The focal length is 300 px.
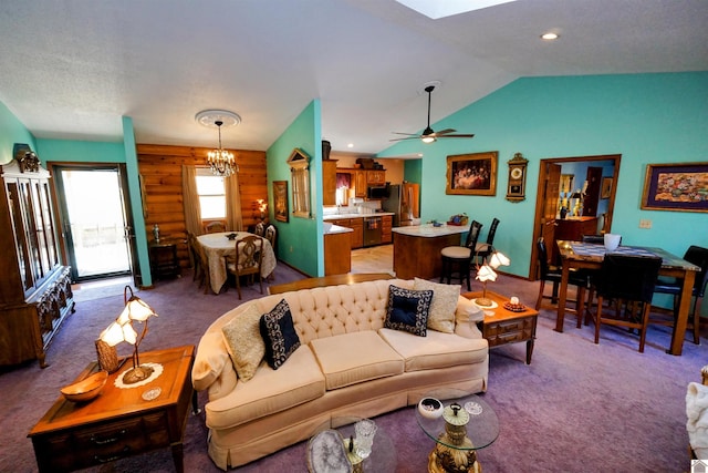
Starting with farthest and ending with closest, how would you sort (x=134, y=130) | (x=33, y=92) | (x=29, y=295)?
(x=134, y=130) → (x=33, y=92) → (x=29, y=295)

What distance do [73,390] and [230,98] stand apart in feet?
12.9

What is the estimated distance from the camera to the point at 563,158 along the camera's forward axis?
4.76 metres

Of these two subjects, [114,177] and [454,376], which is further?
[114,177]

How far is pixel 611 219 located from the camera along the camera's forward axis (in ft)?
14.4

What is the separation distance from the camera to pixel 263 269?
504cm

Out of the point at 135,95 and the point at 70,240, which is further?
the point at 70,240

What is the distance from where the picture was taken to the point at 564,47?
128 inches

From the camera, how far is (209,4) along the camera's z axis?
2.65 meters

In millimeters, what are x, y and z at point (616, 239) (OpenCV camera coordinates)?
(3067, 39, 3486)

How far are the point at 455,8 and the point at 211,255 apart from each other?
4340mm

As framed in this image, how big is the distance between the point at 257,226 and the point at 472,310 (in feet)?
15.3

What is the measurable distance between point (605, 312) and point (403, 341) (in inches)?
134

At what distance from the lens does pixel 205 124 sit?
5164 millimetres

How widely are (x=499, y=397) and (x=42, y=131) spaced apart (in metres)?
7.18

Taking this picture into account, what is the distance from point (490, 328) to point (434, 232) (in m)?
2.71

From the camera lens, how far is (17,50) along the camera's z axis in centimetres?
292

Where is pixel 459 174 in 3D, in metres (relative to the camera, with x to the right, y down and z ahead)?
(2.22, -1.30, 6.29)

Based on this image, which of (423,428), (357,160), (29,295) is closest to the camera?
(423,428)

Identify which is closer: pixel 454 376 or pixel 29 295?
pixel 454 376

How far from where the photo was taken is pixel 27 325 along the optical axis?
2877mm

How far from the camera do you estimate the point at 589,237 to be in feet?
14.2

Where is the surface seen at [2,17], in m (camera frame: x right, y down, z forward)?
(-2.97, -1.85, 2.52)
